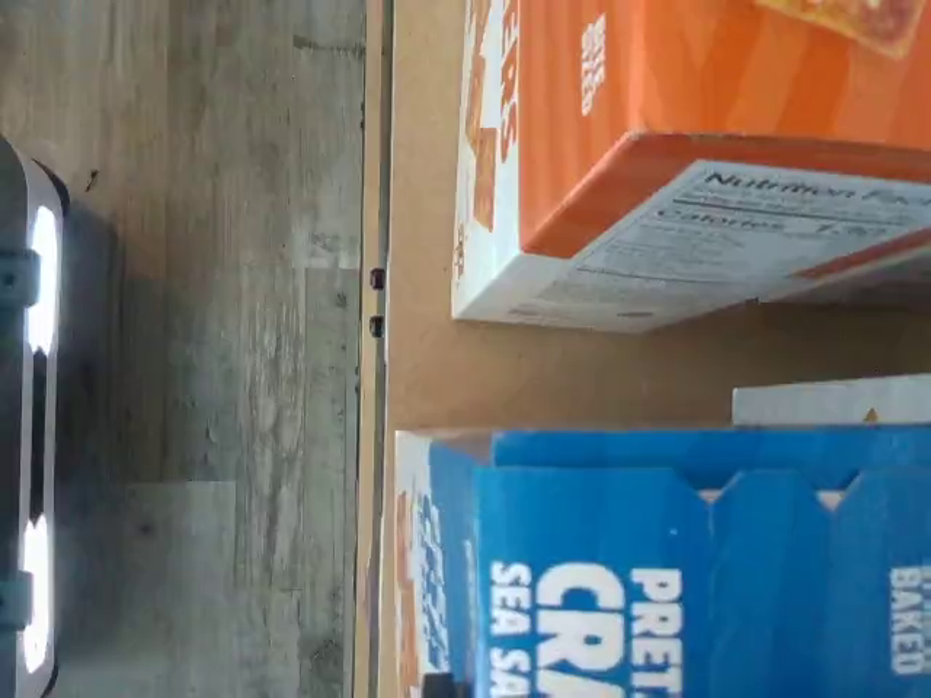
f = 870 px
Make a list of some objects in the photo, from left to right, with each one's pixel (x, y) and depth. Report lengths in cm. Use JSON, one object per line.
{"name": "orange cracker box", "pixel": [629, 165], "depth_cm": 12.7}
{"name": "white box", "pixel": [902, 399], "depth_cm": 23.5}

